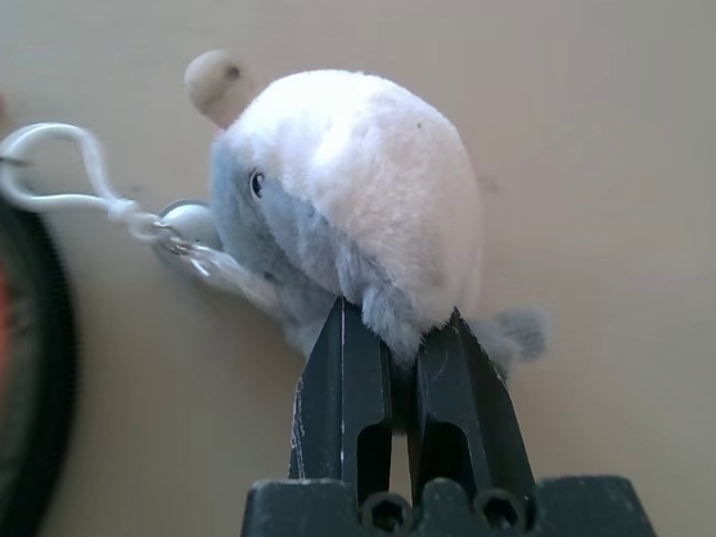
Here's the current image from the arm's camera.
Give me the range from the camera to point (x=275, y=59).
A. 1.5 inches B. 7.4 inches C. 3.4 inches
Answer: B. 7.4 inches
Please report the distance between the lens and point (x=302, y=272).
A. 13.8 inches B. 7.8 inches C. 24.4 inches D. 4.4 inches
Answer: D. 4.4 inches
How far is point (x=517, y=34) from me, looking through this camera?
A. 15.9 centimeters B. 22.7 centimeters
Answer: B. 22.7 centimeters
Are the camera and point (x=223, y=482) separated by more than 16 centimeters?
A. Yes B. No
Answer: B. No
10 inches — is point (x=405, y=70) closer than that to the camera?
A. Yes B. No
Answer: A. Yes
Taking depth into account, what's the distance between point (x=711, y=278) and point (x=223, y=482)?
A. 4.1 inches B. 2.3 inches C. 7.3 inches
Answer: C. 7.3 inches
